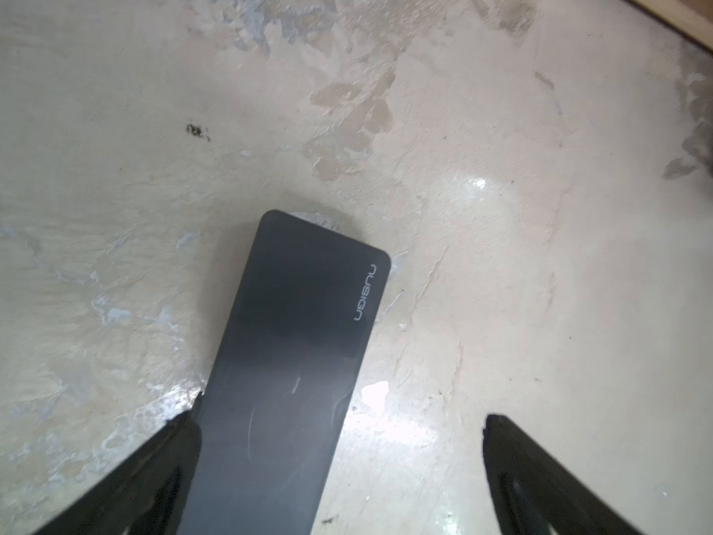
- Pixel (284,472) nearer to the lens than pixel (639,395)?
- yes
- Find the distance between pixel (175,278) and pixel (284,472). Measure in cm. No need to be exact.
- 10 cm
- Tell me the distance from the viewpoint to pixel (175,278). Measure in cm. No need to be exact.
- 15 cm
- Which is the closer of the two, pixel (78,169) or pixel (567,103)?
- pixel (78,169)
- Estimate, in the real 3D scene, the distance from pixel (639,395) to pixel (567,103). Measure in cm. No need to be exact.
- 21 cm
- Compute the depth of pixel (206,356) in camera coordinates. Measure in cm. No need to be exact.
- 15 cm
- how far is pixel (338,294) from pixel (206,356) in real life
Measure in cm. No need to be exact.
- 8 cm
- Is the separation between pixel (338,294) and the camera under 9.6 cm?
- no
